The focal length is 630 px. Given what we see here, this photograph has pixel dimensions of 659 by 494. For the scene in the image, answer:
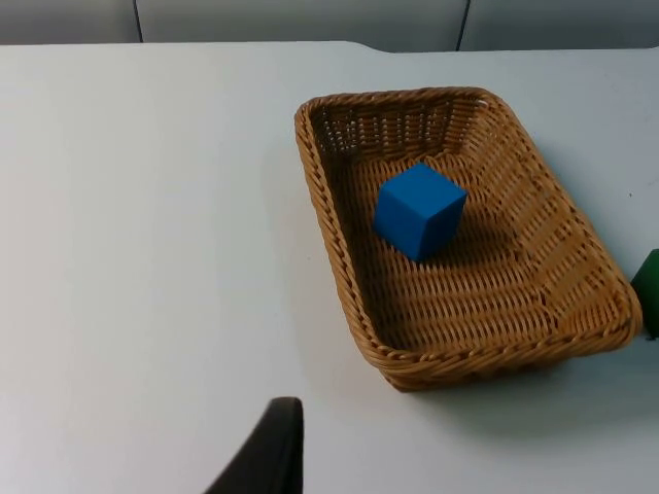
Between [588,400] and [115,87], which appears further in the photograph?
[115,87]

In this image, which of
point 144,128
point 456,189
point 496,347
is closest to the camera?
point 496,347

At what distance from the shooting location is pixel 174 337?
0.47 metres

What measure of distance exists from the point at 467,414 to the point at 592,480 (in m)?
0.09

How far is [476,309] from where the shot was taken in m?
0.49

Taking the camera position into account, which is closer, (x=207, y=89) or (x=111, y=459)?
(x=111, y=459)

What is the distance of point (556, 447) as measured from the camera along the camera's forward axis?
432mm

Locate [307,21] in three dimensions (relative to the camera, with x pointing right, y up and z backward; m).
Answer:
(-0.033, 0.301, -0.804)

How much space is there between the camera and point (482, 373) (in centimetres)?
45.0

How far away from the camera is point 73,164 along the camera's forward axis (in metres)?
0.60

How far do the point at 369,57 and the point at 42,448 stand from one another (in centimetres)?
55.1

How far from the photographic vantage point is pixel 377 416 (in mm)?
439

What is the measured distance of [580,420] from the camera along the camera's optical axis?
1.465 ft

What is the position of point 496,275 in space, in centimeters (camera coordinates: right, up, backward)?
(13.4, -1.4, -51.9)

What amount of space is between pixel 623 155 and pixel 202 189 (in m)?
0.43

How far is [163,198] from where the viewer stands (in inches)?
22.58

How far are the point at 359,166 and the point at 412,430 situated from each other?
0.883ft

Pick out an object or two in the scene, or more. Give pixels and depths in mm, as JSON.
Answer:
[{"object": "blue cube", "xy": [417, 211], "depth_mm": 488}]
